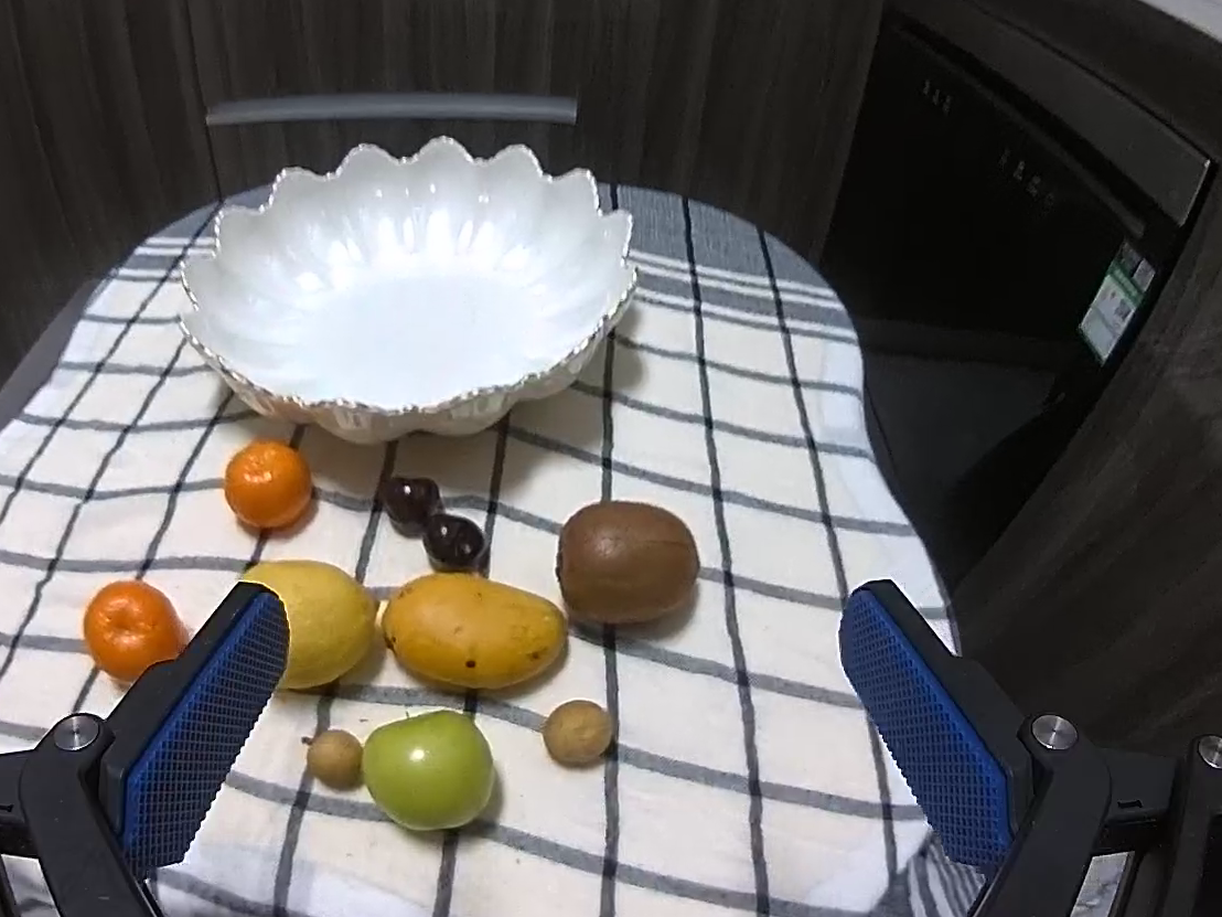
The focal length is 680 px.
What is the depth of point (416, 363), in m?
0.42
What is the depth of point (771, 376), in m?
0.43
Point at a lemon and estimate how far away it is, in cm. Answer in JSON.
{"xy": [329, 612], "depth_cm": 24.7}
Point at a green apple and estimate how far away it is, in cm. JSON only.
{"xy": [427, 767], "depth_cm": 20.7}
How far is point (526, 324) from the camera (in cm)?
44.8
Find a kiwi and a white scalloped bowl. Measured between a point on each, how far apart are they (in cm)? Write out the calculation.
Kiwi: at (629, 557), depth ~ 27.8 cm
White scalloped bowl: at (439, 289), depth ~ 47.5 cm
Difference in the image plane ~ 18.2 cm
Depth difference = 47.5 - 27.8 = 19.7 cm
Distance = sqrt(difference in the image plane**2 + depth difference**2) = sqrt(18.2**2 + 19.7**2) = 26.8 cm
